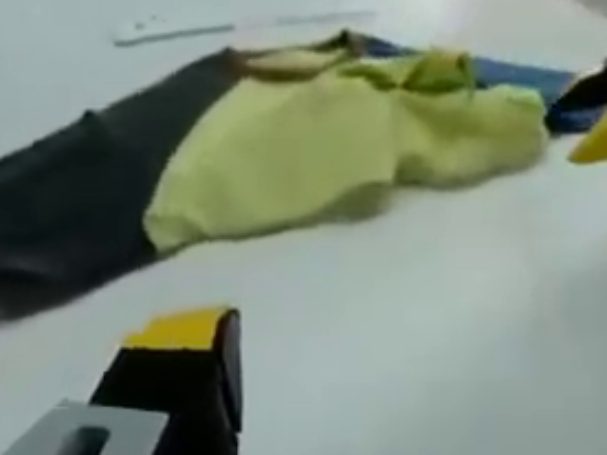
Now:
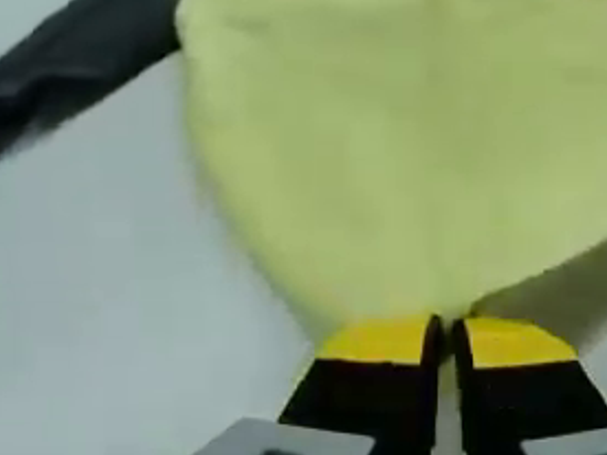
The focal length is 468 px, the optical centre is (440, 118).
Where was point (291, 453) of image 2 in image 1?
on the gripper
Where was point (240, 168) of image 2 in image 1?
hidden
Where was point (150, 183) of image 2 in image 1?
hidden
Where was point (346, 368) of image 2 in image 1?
on the gripper
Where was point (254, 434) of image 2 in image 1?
on the gripper
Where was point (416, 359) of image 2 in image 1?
on the gripper
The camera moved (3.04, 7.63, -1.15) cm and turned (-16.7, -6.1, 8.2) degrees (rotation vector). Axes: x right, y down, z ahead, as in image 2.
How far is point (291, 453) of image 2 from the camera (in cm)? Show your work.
Match in image 1: it moves with the camera, so can't triangulate
Depth ≈ 5.5 cm
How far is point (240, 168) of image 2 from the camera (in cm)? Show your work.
Match in image 1: hidden, so can't triangulate
Depth ≈ 19.0 cm
